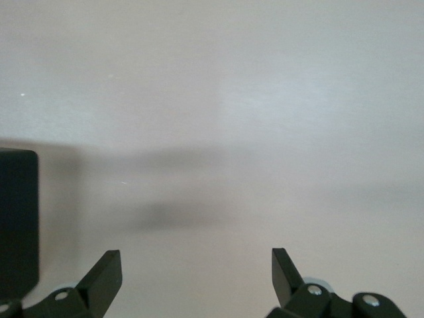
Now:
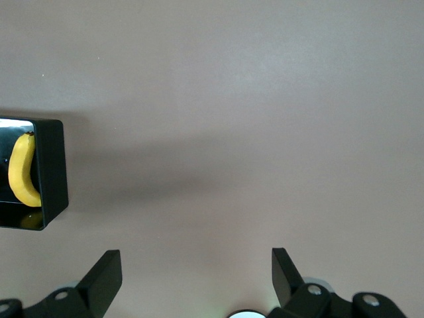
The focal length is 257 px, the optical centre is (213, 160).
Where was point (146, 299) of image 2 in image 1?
out of view
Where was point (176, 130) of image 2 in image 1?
[214, 197]
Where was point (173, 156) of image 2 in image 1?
[204, 235]
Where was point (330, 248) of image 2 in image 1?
out of view
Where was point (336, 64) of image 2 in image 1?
out of view
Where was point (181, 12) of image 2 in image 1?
[242, 18]
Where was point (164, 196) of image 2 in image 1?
[183, 295]
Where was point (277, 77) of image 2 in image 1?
[383, 130]
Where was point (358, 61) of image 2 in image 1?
out of view
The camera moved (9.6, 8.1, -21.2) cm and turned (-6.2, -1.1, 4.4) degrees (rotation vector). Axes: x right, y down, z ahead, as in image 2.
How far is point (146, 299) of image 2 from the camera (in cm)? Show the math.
In image 1: out of view, so can't triangulate
Depth ≈ 71.2 cm
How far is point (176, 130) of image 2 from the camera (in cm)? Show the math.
In image 1: (214, 197)
Lens distortion: small
With the camera's turn undone = (214, 197) rotated by (6.2, 1.1, -4.4) degrees = (221, 169)
Disparity in x = 221 - 176 = 45 px
Pixels from centre = 221 - 213 = 8 px
Depth = (focal length × move right - pixels from centre × move ahead) / disparity = (257 × 9.6 - 8 × (-21.2)) / 45 = (2467.2 - (-169.6)) / 45 = 2636.8 / 45 = 58.6 cm
